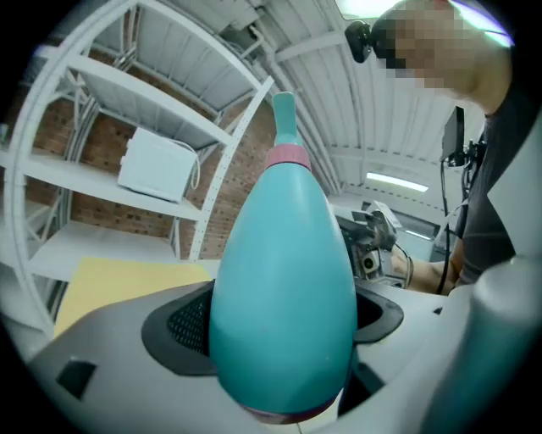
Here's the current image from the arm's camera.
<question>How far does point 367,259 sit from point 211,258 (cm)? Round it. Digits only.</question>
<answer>168</answer>
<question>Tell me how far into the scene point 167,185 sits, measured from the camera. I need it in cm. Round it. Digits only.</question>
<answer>47</answer>
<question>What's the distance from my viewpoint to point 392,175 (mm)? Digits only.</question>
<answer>2232</answer>
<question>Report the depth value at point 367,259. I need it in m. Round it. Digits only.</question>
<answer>0.19</answer>
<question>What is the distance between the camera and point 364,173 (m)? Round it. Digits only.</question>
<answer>2.73</answer>
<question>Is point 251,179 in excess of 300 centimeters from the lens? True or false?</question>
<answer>False</answer>
